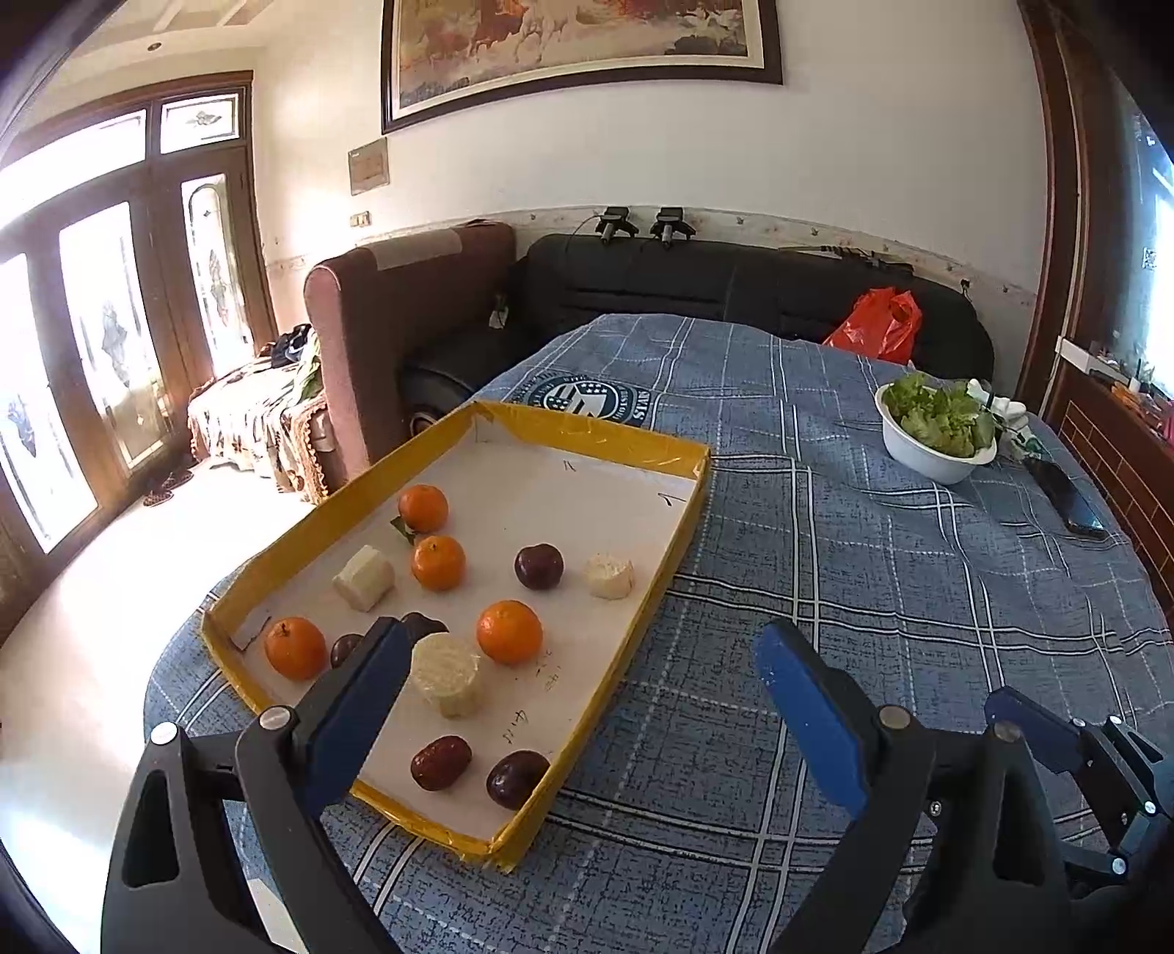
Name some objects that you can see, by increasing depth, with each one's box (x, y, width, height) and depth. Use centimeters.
1. brown red date: [411, 735, 62, 56], 16.5 cm
2. peeled banana piece: [409, 632, 72, 86], 19.5 cm
3. peeled banana piece: [333, 545, 62, 67], 25.2 cm
4. peeled banana piece: [584, 554, 50, 46], 26.4 cm
5. yellow cardboard tray: [201, 402, 508, 468], 26.8 cm
6. white bowl: [875, 385, 122, 100], 33.1 cm
7. green lettuce: [883, 372, 112, 86], 35.4 cm
8. red plastic bag: [823, 288, 99, 77], 91.8 cm
9. black leather sofa: [305, 222, 688, 256], 135.1 cm

